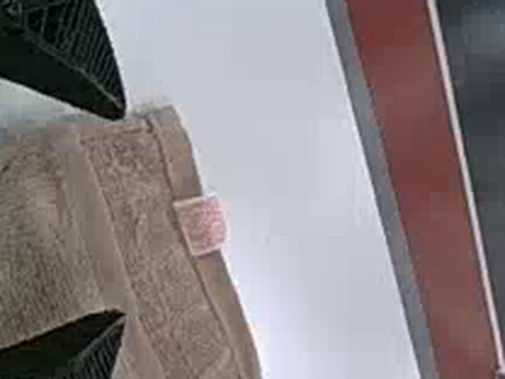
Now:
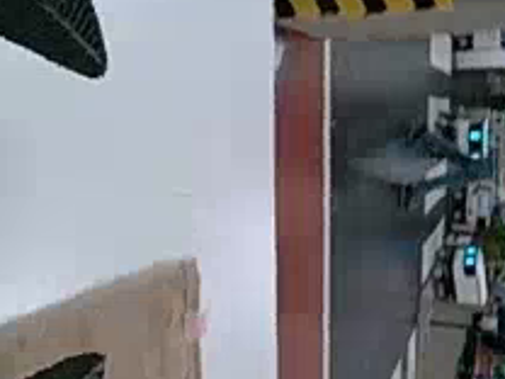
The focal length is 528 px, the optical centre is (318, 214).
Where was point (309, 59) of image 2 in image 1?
out of view
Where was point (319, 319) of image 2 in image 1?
[463, 208]
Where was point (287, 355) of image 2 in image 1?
[435, 252]
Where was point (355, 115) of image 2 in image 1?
out of view
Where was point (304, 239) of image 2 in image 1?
[428, 124]
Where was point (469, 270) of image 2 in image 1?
out of view
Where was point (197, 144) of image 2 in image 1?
out of view
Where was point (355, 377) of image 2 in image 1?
out of view
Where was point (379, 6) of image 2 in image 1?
out of view
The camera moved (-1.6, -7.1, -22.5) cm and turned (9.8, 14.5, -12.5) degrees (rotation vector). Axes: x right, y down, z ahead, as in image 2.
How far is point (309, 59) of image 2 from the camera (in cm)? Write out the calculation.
Same point in image 1: out of view, so can't triangulate
Depth ≈ 280.2 cm
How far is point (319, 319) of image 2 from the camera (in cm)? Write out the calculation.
Same point in image 1: (463, 208)
Lens distortion: small
Without the rotation = (463, 208) rotated by (-9.8, -14.5, 12.5) degrees = (316, 314)
Shift in y = 314 − 319 = -5 px, too small to triangulate
Depth ≈ 319.9 cm
